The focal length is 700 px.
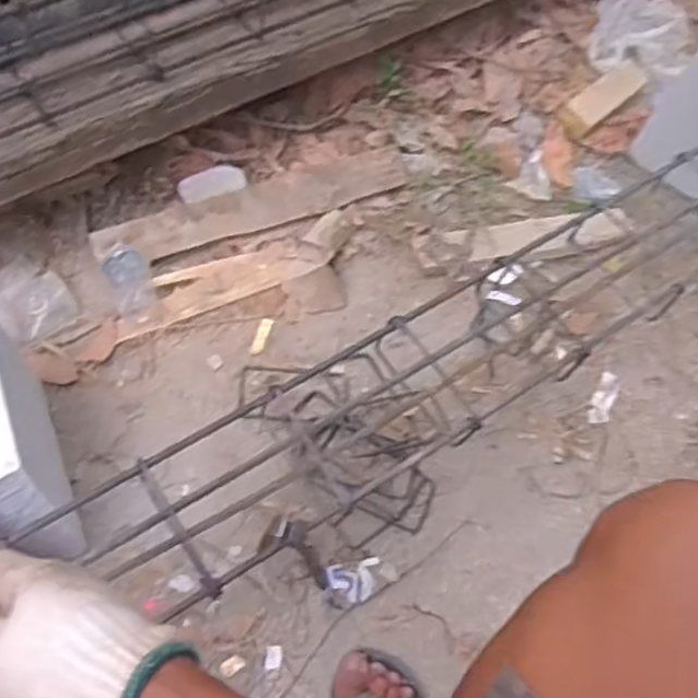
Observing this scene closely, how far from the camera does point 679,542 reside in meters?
0.428

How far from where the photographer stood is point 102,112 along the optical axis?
0.848 m

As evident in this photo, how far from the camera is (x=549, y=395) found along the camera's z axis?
3.072ft

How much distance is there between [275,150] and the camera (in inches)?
41.36

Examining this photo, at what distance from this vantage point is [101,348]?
877 millimetres

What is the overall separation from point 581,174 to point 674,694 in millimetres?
915

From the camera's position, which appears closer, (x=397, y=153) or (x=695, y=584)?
(x=695, y=584)

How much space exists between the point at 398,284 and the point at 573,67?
515 millimetres

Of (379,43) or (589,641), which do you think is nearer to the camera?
(589,641)

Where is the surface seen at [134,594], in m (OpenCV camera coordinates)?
(-0.235, 0.266, 0.724)

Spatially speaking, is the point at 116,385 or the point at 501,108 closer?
the point at 116,385

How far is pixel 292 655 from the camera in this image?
29.51 inches

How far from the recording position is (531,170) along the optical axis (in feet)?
3.696

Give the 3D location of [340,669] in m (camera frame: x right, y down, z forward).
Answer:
(-0.014, 0.336, 0.737)

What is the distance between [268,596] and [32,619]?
1.548 ft

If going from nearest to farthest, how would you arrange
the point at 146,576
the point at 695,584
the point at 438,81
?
1. the point at 695,584
2. the point at 146,576
3. the point at 438,81

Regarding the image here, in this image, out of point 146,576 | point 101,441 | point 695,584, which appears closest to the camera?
point 695,584

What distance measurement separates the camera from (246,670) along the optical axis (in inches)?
28.74

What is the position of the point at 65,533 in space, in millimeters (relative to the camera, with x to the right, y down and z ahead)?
(-308, 199, 711)

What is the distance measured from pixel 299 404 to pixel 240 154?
40.0 cm

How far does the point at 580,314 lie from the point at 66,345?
27.66 inches

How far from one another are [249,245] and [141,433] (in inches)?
12.37

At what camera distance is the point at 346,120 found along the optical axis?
1.090m
